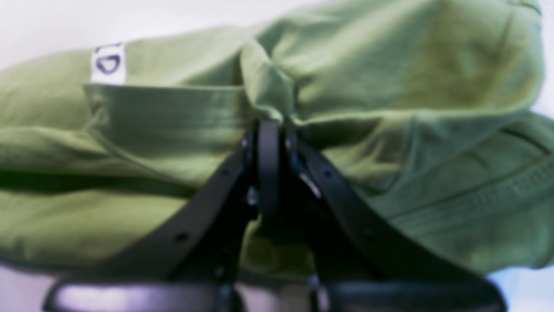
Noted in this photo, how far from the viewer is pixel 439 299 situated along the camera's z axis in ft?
0.117

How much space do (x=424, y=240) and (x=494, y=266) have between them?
0.030m

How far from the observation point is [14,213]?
0.128 metres

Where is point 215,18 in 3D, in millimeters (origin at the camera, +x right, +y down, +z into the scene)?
(-48, -106, 182)

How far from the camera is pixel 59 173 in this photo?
5.18 inches

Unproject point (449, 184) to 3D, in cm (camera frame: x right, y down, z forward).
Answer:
(7.7, 1.3, 10.6)

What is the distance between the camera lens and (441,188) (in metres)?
0.106

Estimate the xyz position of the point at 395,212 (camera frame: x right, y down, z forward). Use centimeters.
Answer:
(5.3, 2.5, 10.7)

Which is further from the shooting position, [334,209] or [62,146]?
[62,146]

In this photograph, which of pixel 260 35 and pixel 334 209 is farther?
pixel 260 35

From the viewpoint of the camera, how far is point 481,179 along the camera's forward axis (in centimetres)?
10.4

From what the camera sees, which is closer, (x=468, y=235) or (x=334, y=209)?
(x=334, y=209)

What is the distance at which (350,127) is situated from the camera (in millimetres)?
110

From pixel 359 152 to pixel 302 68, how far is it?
0.052 metres

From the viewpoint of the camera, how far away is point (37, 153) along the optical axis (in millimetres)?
126

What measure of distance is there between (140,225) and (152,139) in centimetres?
4.4

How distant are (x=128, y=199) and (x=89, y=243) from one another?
26mm

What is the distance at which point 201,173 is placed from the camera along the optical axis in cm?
12.1

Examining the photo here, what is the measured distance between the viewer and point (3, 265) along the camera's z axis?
0.131 metres
